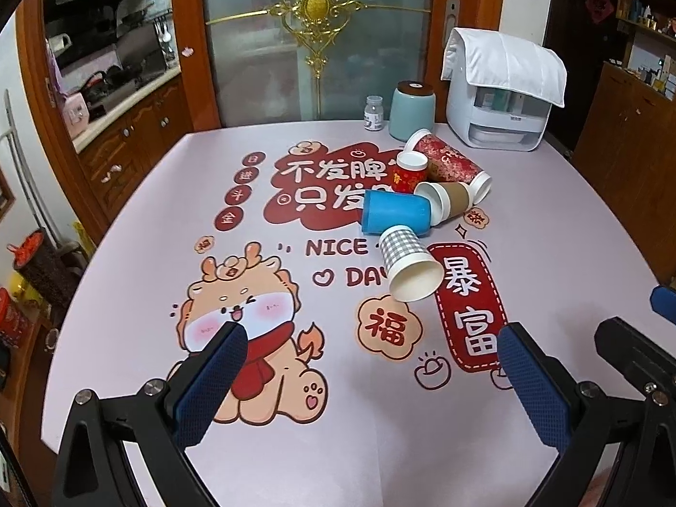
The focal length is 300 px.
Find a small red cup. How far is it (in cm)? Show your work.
Location: (409, 170)
Endpoints: (392, 170), (426, 174)
Span in the image = sqrt((426 - 392)**2 + (174 - 170)**2) = 34 px
Real span ~ 6.0 cm
Depth = focal length * real span / span in the image = 300 * 6.0 / 34 = 52.9 cm
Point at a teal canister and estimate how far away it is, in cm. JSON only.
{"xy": [412, 111], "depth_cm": 63.0}
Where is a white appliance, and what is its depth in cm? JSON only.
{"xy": [508, 81], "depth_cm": 53.4}
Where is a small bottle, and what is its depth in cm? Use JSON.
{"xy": [372, 114], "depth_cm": 69.9}
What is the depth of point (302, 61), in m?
0.685
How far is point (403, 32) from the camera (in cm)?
64.5
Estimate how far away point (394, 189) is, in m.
0.526
